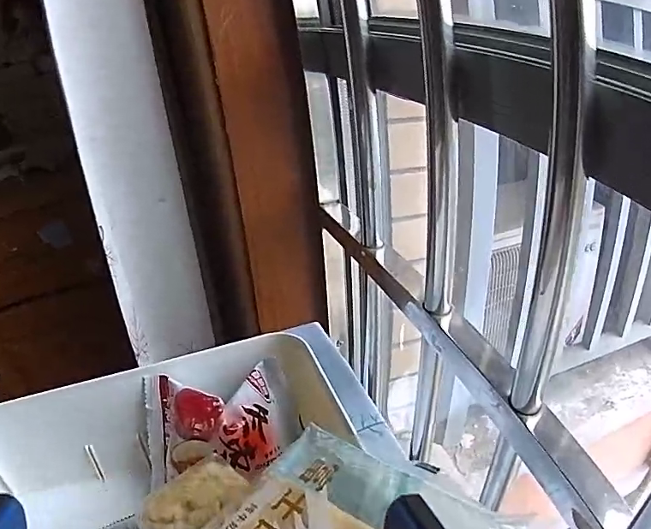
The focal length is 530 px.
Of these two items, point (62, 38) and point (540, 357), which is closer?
point (540, 357)

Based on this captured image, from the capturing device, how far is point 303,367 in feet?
1.06

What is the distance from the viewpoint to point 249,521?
208mm

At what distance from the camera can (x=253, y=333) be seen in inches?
26.68

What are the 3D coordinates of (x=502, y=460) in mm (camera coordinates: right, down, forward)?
(130, 129, 337)

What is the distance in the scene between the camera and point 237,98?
52.6cm

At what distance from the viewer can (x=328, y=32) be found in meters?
0.48

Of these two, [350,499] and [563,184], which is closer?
[350,499]

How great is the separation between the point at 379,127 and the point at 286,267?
249mm

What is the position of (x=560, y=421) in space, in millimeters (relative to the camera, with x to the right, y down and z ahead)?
(148, 87, 289)

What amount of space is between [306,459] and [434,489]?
0.208 feet

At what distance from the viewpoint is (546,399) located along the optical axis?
295mm

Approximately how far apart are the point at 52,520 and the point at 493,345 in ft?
1.08

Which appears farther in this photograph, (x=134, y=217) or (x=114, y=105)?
(x=134, y=217)

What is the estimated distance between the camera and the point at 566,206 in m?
0.25

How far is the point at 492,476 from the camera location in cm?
35.2

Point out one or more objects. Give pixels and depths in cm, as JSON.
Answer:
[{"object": "white bin", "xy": [31, 442], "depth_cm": 30.3}]

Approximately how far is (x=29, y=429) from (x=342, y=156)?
418 millimetres
